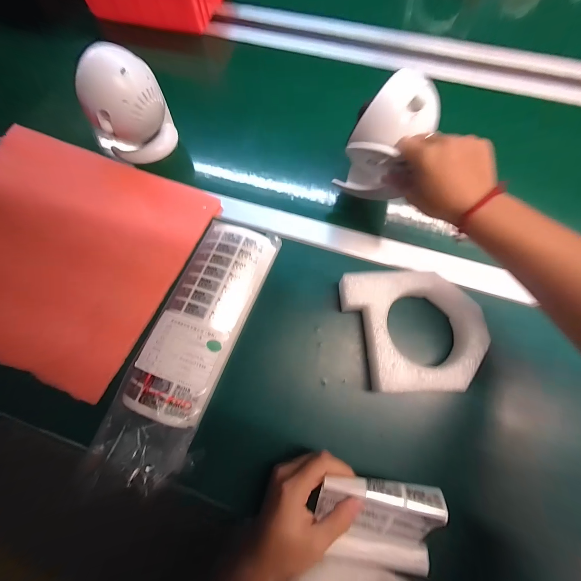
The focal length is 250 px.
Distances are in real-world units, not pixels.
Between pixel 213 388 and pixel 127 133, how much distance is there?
409mm

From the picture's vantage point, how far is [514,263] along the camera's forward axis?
0.798 ft

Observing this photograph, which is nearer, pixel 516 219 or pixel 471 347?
pixel 516 219

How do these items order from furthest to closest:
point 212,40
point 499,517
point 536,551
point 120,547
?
1. point 212,40
2. point 120,547
3. point 499,517
4. point 536,551

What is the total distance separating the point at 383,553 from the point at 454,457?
19.0 cm

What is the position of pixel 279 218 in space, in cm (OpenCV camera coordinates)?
(-1.9, -12.7, 44.8)

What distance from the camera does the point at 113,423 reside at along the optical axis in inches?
12.05

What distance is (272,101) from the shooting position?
0.65 metres

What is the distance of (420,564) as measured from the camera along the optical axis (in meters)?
0.24

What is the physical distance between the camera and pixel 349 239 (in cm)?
46.3

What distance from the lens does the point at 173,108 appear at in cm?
53.3

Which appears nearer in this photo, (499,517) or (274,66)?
(499,517)

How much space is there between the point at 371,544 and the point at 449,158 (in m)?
0.40

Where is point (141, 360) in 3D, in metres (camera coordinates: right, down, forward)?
(-0.182, 0.085, 0.312)

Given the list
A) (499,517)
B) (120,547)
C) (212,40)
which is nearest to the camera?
(499,517)

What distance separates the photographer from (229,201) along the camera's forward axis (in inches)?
16.50

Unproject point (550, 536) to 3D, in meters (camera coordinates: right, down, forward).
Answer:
(0.290, 0.274, 0.284)

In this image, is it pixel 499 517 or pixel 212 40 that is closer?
pixel 499 517

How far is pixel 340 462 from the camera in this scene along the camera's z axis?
0.25 m

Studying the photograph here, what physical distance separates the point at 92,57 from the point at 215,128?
29.4 cm

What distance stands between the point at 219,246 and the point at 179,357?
158 mm

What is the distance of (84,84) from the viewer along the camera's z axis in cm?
34.5

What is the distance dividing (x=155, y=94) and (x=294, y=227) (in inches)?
11.71
